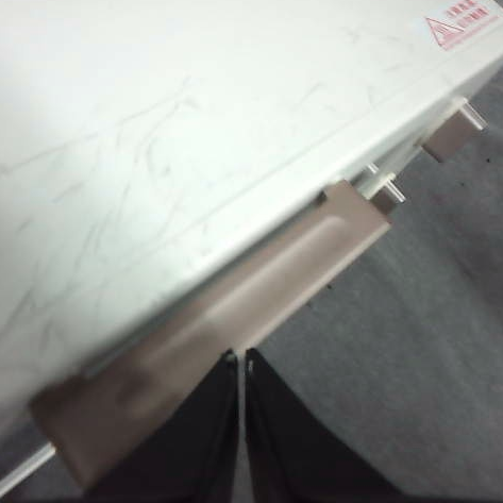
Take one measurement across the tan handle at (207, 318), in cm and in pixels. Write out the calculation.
Real span ≈ 13.2 cm
Opposite edges: (56, 447), (357, 191)
Span in pixels = √((357 − 56)² + (447 − 191)²) = 395 px
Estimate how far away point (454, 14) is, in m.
0.230
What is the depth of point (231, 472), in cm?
10.3
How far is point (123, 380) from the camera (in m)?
0.136
